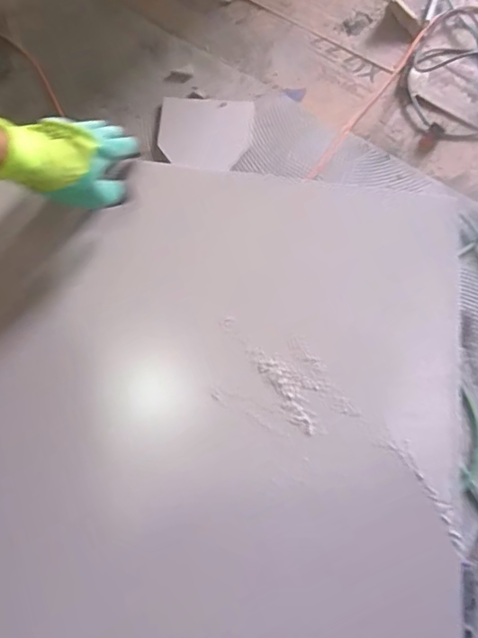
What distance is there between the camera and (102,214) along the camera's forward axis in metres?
0.602

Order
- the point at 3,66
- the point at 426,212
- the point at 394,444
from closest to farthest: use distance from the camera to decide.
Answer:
1. the point at 394,444
2. the point at 426,212
3. the point at 3,66

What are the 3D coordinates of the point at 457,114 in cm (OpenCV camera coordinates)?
(43.3, -40.2, 100.5)

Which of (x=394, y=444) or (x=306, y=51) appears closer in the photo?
(x=394, y=444)

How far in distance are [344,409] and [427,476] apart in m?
0.098

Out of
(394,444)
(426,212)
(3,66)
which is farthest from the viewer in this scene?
(3,66)

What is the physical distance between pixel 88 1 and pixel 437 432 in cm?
107.8

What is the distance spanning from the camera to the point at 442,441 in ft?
1.876

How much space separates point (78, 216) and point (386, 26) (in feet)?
2.703

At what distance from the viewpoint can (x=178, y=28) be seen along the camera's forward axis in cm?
105.2

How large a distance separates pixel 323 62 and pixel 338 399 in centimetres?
76.8

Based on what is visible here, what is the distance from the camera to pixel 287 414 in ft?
1.895

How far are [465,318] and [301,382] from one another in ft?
1.616

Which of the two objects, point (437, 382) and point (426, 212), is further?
point (426, 212)

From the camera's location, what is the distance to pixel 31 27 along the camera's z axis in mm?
1056

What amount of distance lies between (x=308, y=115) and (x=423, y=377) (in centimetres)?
62.9

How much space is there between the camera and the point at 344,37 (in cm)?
104.6

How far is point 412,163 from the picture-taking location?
999 mm

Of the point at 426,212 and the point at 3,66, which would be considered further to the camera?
the point at 3,66

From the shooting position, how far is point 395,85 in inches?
40.29

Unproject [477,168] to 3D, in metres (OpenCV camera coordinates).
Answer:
(0.457, -0.288, 0.992)

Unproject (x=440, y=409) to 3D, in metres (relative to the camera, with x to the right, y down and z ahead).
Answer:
(0.208, 0.088, 0.579)

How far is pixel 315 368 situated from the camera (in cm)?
58.6
